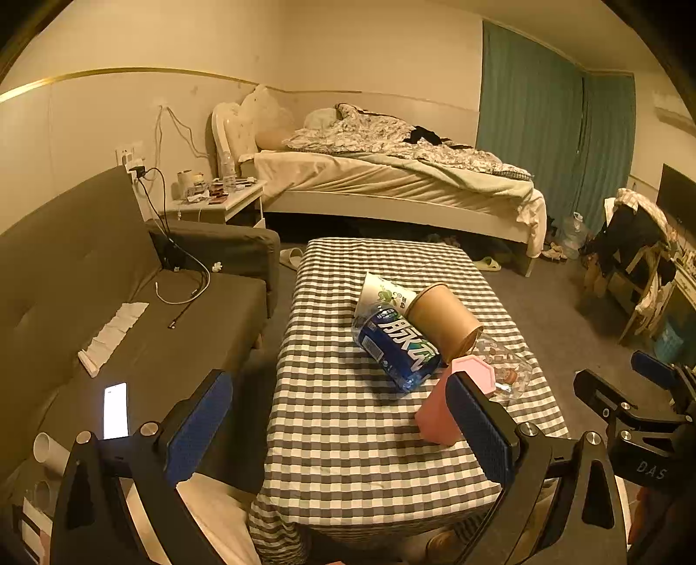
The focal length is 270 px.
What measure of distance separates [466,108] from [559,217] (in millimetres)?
1820

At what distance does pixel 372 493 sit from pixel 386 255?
0.472 m

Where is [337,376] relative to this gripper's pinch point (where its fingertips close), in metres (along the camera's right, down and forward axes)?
(-0.001, 0.064, 0.197)

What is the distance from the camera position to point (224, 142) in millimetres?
1238

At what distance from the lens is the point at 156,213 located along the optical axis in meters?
0.927

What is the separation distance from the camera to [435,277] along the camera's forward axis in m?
0.519

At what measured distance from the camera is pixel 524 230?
4.441 ft

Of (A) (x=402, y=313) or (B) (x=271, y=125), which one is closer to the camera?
(A) (x=402, y=313)

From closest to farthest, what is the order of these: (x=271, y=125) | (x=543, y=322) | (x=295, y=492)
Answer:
(x=295, y=492)
(x=543, y=322)
(x=271, y=125)

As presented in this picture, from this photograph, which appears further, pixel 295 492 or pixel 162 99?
pixel 162 99

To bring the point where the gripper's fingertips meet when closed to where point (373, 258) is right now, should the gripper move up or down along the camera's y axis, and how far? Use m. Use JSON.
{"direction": "up", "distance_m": 0.118}

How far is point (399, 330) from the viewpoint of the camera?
0.307 metres

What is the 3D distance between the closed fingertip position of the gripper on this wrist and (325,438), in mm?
172

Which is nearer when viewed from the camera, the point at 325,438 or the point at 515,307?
the point at 325,438

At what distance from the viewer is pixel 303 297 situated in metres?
0.448

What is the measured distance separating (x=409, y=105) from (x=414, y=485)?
299.8 cm

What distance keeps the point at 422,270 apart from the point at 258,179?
1.265 metres

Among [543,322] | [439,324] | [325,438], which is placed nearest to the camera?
[325,438]

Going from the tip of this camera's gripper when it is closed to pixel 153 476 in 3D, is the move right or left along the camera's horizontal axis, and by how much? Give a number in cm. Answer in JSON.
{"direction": "left", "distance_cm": 4.7}

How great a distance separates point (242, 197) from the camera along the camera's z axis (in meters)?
1.094

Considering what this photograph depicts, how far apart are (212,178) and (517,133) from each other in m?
3.143

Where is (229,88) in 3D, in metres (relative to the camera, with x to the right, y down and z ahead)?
(-0.718, -1.395, 1.261)

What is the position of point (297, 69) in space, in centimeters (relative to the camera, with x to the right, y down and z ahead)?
(-42.4, -238.2, 201.3)

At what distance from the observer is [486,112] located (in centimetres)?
206.3

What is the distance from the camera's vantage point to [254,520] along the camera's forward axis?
196 millimetres

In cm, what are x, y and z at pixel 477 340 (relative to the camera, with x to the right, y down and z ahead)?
(18.9, 5.7, 32.5)

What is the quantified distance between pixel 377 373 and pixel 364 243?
36.6 centimetres
